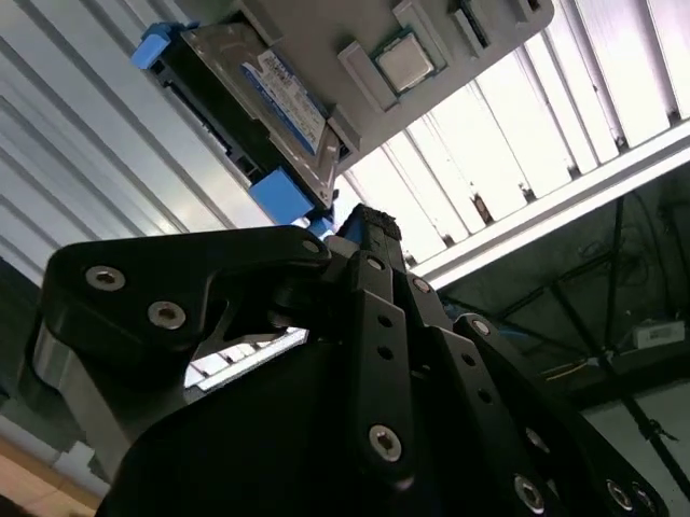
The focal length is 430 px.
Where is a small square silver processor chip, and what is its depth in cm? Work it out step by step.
Position in the image: (403, 61)
Edge pixels: (391, 43), (418, 82)
Span in pixels = √((418 − 391)² + (82 − 43)²) = 47 px
Real span ≈ 3.3 cm
Depth = focal length × real span / span in pixels = 430 × 3.3 / 47 = 30.2 cm
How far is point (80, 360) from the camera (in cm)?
7.1
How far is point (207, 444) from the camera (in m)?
0.062
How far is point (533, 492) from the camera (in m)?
0.068
